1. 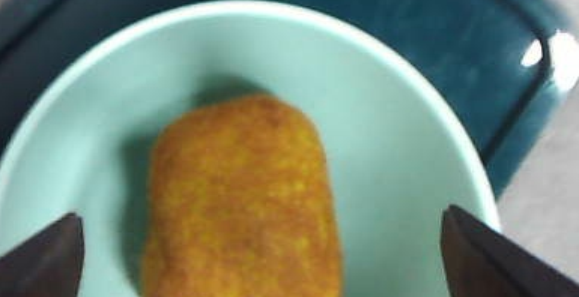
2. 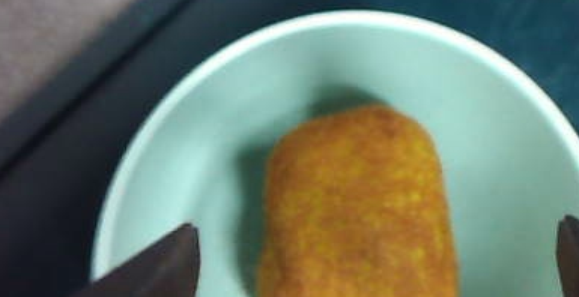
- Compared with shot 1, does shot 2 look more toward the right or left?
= left
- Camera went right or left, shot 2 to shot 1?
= right
